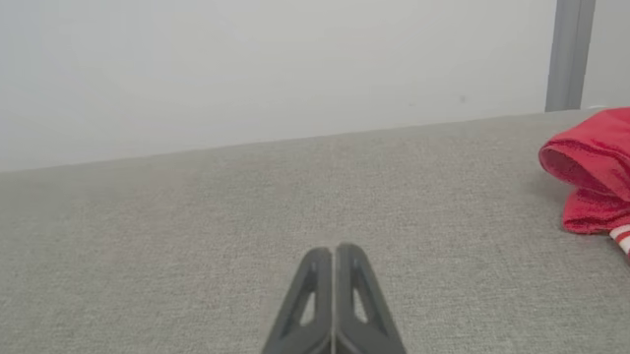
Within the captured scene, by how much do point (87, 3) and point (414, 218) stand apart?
480 mm

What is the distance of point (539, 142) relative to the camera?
1.197 ft

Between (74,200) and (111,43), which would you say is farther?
(111,43)

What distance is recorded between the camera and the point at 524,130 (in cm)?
38.6

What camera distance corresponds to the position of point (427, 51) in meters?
0.611

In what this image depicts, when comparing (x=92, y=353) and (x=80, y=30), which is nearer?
(x=92, y=353)

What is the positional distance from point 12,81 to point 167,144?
0.204 m

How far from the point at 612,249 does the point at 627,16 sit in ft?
1.595

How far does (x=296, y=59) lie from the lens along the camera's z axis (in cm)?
61.2

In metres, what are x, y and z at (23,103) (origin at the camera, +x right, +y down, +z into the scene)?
(-0.375, -0.094, 0.621)

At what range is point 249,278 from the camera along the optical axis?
27.1cm

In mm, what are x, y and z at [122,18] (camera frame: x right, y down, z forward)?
(-228, -189, 575)

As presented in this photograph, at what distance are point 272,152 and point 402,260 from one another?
0.589ft

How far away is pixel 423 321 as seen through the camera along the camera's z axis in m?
0.229

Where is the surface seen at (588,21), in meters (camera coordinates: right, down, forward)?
(0.346, -0.197, 0.600)

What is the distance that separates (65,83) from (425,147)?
474 millimetres

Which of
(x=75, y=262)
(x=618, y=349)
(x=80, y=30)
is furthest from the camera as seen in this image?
(x=80, y=30)

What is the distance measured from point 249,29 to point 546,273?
0.461 metres

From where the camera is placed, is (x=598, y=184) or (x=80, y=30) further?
(x=80, y=30)

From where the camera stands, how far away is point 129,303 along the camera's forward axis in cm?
27.0

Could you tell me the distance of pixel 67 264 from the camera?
1.022 ft

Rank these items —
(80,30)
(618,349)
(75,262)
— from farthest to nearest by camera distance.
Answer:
(80,30)
(75,262)
(618,349)

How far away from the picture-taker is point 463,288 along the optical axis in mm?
242
